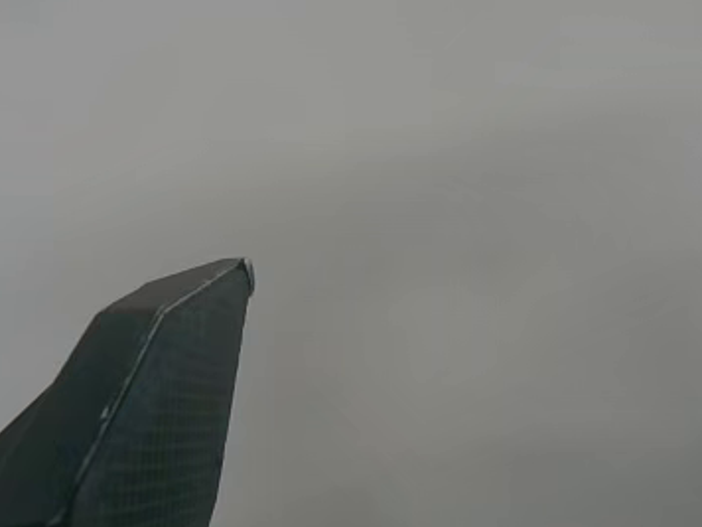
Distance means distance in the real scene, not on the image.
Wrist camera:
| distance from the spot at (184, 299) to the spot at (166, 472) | 1.7 cm |
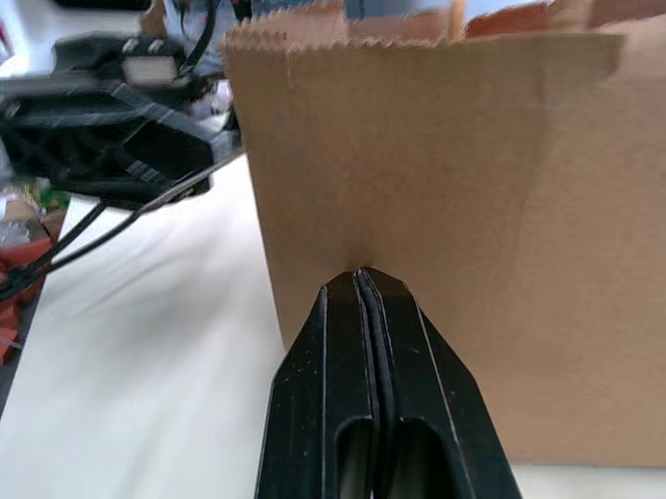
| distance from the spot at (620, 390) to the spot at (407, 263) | 6.6 cm |
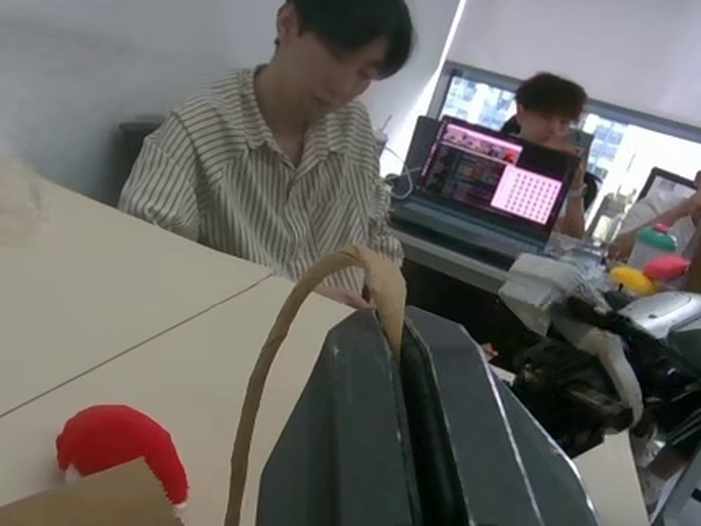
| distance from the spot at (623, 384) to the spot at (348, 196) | 78.7 cm |
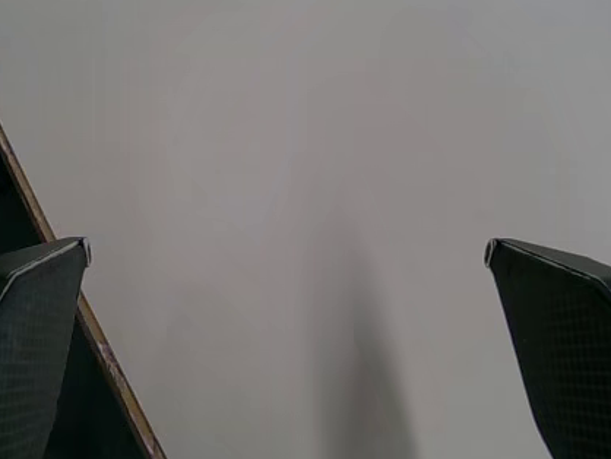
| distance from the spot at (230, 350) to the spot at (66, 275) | 5.1 cm |
